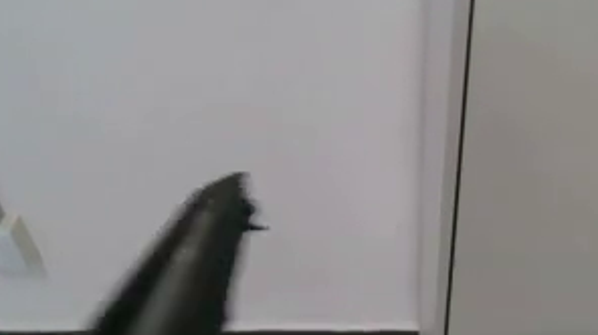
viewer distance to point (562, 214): 49.7 cm
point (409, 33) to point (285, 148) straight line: 22.1 cm
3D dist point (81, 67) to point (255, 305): 44.7 cm
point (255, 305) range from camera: 105.6 cm
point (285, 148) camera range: 86.0 cm
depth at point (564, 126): 44.5 cm
